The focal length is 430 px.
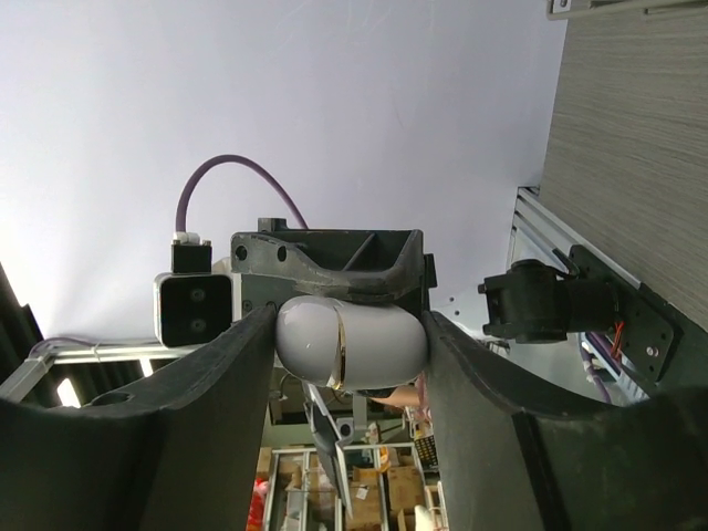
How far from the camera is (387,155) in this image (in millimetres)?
715

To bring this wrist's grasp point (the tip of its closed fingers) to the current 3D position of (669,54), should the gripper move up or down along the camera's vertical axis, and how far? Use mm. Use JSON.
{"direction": "up", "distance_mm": 213}

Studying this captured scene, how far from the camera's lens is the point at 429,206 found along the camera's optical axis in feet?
2.494

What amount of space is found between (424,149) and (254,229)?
0.322 meters

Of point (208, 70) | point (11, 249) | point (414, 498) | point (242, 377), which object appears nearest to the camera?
point (242, 377)

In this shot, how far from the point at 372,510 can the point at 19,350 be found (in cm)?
271.0

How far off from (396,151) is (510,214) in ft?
0.782

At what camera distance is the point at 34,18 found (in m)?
0.602

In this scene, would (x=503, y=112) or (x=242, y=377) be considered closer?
(x=242, y=377)

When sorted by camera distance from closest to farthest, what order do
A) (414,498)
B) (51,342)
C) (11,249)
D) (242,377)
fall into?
(242,377), (11,249), (51,342), (414,498)

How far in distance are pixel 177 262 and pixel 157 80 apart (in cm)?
51.6

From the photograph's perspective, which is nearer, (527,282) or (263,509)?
(527,282)

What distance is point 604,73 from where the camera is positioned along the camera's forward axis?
49.7cm

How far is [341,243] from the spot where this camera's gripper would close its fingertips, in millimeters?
75

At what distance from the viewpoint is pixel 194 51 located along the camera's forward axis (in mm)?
630

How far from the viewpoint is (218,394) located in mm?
85

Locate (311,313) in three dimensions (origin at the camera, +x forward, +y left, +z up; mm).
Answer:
(132, 14, -15)

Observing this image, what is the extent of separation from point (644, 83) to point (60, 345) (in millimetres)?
1034

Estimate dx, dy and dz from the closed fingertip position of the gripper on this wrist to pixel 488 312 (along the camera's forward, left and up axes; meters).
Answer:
(0.340, -0.153, -0.036)

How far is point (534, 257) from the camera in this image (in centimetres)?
69.8

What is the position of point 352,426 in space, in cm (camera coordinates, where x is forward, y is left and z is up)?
(92.3, 0.7, -34.5)

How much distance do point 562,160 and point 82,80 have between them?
2.335 ft

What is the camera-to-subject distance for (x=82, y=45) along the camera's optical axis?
2.034 ft

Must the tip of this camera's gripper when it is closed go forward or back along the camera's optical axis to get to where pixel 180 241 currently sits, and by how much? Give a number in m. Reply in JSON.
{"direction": "forward", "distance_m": 0.111}

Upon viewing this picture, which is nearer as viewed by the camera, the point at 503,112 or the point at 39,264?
the point at 503,112

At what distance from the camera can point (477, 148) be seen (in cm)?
71.6

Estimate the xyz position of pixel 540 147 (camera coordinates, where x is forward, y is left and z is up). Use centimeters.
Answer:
(71.9, -30.8, 19.6)
